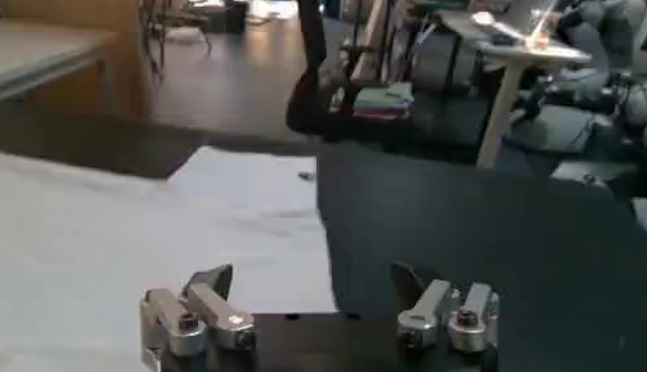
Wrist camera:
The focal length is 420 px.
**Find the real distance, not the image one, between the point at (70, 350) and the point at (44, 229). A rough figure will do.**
19 cm

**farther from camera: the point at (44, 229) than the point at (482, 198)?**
no

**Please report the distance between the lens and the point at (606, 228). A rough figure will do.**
58 cm

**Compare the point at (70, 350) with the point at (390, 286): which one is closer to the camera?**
the point at (70, 350)

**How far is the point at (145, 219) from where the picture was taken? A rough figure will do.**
49 cm

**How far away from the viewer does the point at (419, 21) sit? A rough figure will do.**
223 cm

